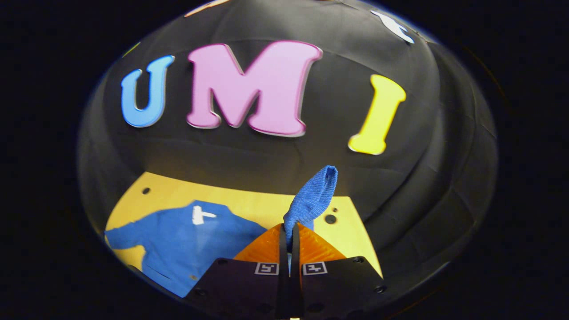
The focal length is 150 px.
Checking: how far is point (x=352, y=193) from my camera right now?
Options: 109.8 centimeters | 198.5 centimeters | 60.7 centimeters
60.7 centimeters
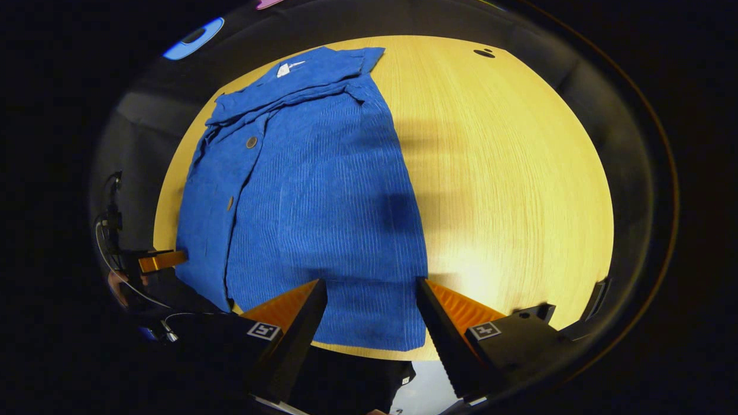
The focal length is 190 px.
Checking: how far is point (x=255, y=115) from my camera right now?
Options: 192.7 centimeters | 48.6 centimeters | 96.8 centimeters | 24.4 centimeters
24.4 centimeters
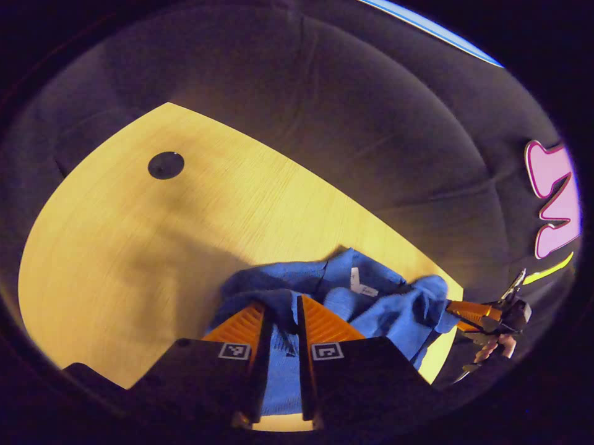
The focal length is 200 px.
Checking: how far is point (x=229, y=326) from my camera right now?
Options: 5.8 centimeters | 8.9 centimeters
8.9 centimeters
